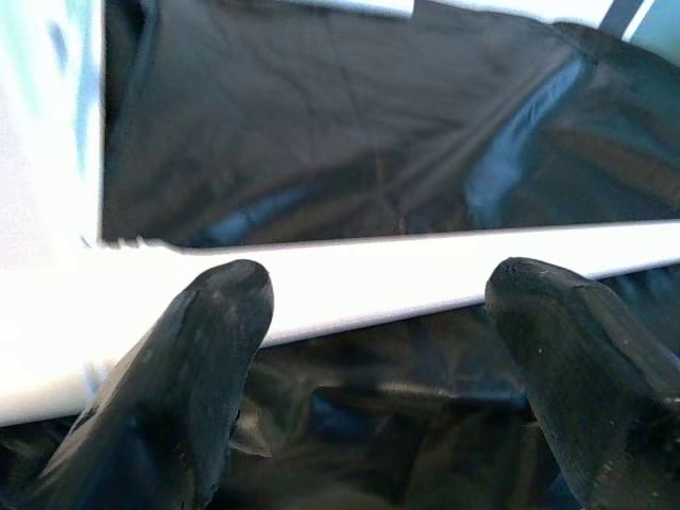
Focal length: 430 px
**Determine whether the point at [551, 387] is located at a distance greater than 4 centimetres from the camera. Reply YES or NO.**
YES

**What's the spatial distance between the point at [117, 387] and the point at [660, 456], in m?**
around 0.074 metres

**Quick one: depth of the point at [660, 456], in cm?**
around 5.6 centimetres

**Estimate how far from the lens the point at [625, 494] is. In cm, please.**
around 6.1 centimetres

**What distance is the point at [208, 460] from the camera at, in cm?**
around 6.9 centimetres

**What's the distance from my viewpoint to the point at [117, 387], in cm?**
around 6.0 centimetres

